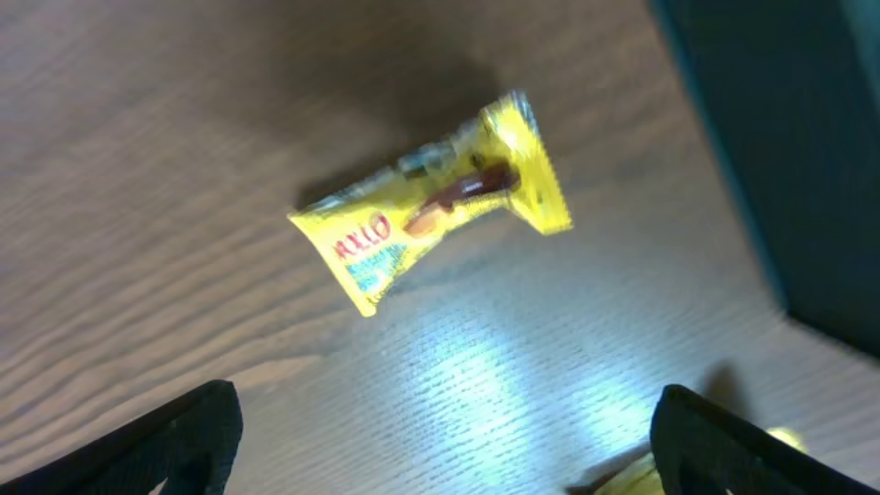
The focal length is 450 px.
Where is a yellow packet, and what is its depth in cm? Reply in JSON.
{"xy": [377, 224], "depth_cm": 17.0}
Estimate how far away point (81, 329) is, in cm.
22.0
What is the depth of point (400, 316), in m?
0.214
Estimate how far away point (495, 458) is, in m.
0.226
